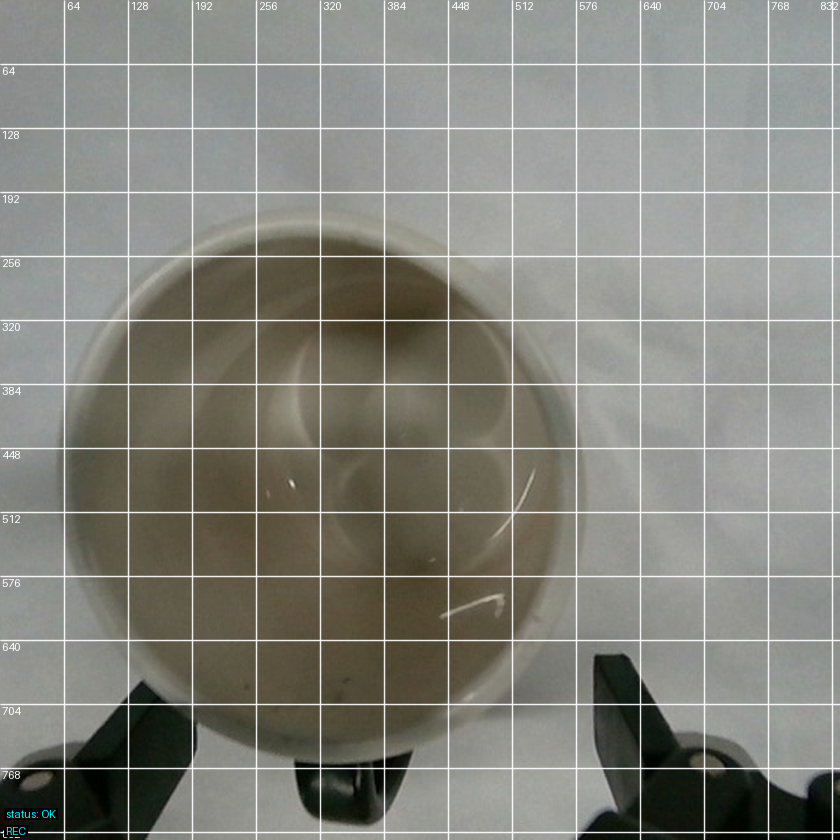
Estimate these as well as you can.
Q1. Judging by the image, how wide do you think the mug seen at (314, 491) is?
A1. 11.4 centimeters.

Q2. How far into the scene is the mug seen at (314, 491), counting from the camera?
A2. 18.0 centimeters.

